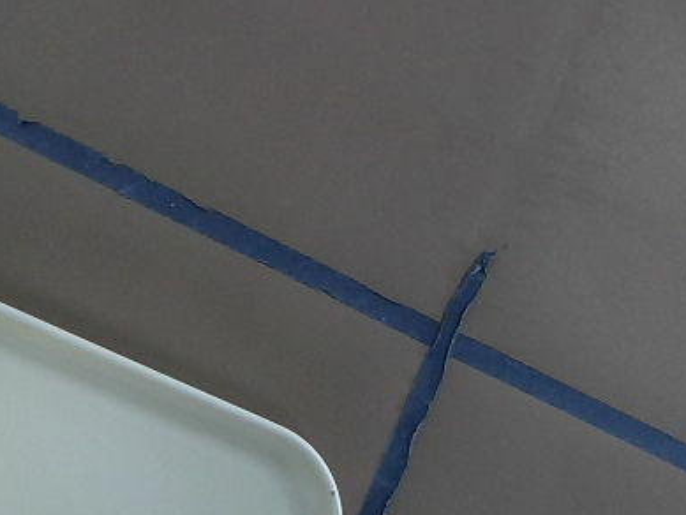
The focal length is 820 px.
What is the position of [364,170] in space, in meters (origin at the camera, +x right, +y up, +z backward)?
(0.008, 0.033, -0.311)

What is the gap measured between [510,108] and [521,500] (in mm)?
153

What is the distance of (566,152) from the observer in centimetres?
33.1

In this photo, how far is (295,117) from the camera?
1.014 ft

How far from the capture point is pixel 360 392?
29.4cm

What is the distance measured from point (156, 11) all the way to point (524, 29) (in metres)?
0.146

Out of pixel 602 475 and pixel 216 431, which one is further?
pixel 602 475

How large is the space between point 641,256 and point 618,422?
0.224ft

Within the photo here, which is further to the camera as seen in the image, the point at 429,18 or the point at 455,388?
the point at 429,18

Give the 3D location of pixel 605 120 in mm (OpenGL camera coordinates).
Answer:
(109, 57, -337)

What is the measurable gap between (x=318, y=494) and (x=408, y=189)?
0.117 meters

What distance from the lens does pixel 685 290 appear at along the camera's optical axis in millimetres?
330

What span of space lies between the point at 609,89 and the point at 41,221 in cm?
22.8

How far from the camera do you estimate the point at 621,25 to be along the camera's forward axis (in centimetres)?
34.8

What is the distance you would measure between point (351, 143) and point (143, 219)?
0.081 meters

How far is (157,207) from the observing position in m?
0.292

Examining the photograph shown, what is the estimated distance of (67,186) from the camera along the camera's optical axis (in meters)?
0.287

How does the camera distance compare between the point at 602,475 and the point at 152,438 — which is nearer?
the point at 152,438

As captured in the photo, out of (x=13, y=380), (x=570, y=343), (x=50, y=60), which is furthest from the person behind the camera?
(x=570, y=343)

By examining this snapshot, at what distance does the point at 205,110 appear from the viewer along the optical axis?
0.302 m

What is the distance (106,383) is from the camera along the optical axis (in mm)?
273

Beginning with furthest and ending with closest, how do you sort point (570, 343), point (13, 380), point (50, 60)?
point (570, 343) → point (50, 60) → point (13, 380)

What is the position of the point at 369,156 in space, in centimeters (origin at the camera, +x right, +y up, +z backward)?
(1.0, 3.8, -31.2)
